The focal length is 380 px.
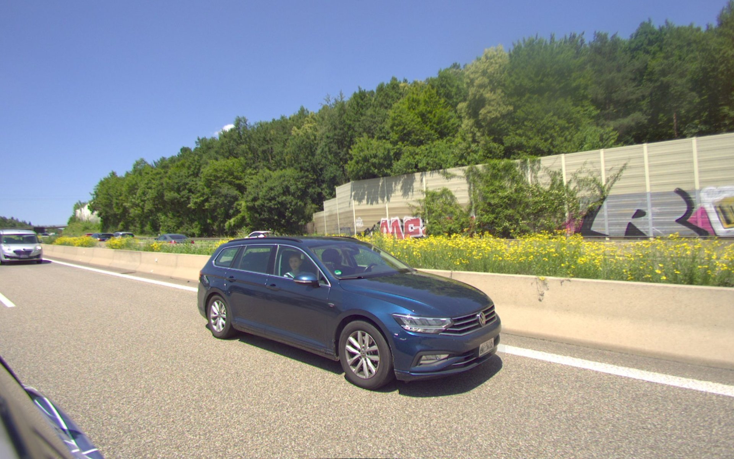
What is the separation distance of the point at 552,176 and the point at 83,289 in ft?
78.2

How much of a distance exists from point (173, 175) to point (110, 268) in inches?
1970

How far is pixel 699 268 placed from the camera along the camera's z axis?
495cm

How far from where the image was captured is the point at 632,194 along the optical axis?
20892mm

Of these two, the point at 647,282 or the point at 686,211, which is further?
the point at 686,211

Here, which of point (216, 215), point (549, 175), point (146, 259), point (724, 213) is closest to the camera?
point (146, 259)

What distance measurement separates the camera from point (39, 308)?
804 centimetres

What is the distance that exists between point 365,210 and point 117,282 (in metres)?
23.6

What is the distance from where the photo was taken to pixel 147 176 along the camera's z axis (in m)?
76.9

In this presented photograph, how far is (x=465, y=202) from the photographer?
27.5 m

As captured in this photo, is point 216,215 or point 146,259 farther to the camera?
point 216,215

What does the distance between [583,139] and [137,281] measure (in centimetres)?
2539

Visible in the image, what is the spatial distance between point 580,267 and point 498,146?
23175mm

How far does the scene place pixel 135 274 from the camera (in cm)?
1528

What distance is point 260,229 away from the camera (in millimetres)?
54982

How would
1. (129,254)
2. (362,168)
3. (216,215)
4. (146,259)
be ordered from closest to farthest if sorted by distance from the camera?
(146,259) < (129,254) < (362,168) < (216,215)

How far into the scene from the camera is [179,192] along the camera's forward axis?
207ft

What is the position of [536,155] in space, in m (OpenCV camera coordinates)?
(11.31, -4.54, 24.69)

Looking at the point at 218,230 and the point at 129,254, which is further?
the point at 218,230

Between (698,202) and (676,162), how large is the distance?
2190 mm

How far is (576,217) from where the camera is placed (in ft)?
74.2

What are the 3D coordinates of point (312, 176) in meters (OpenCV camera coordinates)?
(-8.43, -8.78, 66.11)

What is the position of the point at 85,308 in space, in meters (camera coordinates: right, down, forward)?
(-5.73, 1.62, 7.94)
